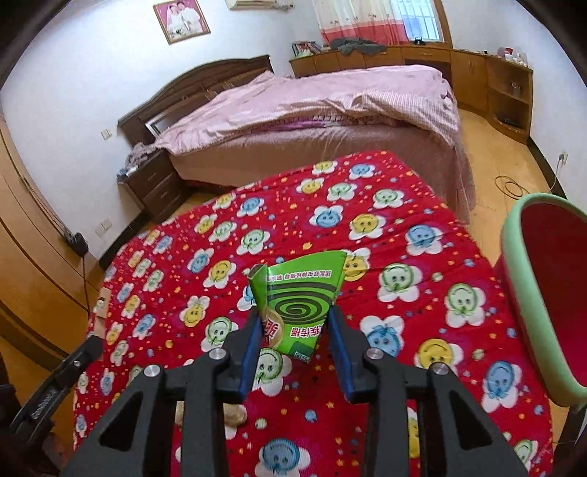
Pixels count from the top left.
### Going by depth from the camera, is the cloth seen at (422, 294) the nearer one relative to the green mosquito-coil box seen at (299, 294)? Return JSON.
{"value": false}

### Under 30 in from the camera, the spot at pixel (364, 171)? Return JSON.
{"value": true}

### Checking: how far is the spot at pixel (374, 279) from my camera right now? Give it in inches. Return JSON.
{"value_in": 7.0}

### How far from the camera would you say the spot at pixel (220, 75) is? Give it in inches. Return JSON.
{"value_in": 70.7}

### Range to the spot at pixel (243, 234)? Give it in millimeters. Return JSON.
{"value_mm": 269}

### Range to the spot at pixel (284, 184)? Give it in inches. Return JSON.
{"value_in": 12.4}

